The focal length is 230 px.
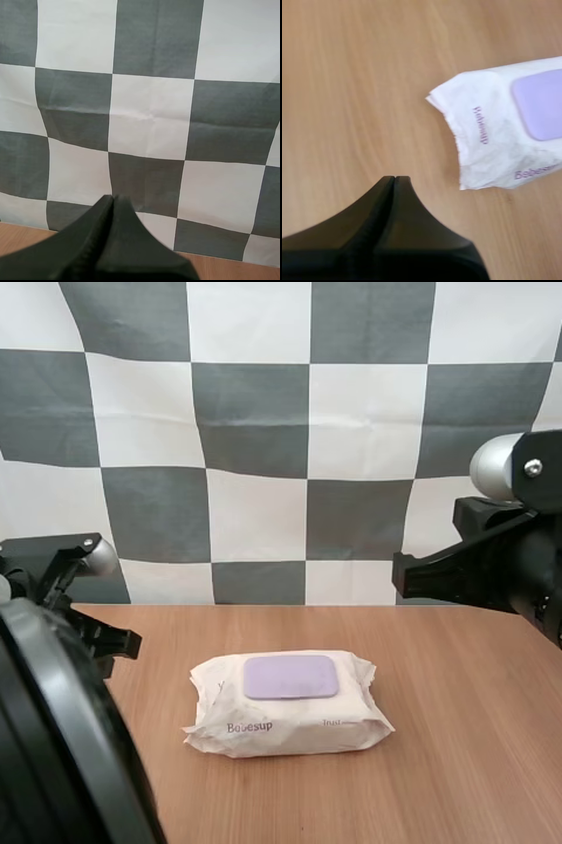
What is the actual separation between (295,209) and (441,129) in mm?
182

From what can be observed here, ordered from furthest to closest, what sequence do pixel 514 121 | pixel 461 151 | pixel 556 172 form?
pixel 556 172 > pixel 461 151 > pixel 514 121

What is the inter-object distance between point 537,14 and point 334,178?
37.3 cm

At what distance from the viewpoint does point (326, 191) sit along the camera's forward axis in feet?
0.781

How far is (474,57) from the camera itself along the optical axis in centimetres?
30.8

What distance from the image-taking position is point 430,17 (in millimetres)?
310

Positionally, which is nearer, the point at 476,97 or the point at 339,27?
the point at 476,97

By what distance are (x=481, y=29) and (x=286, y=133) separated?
288mm

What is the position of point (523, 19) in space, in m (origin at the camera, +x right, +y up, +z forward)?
(0.153, 0.181, 0.339)

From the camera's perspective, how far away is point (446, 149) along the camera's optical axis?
271mm

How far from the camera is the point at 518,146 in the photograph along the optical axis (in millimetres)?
220

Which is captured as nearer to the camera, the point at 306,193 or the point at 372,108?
the point at 306,193

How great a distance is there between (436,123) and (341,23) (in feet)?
0.583

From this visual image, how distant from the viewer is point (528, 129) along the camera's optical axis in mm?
216

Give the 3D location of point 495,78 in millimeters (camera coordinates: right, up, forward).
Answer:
(76, 64, 235)

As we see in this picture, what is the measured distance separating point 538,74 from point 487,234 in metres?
0.181

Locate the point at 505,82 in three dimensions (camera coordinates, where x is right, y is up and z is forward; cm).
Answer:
(8.5, 5.9, 23.0)

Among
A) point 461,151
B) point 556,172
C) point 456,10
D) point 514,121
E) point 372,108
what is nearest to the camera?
point 514,121

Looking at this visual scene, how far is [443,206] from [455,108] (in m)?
0.110

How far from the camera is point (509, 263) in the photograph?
0.828ft

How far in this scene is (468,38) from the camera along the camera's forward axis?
1.028ft

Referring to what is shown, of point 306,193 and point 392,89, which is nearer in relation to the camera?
point 306,193

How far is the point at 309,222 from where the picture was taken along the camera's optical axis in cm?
22.9
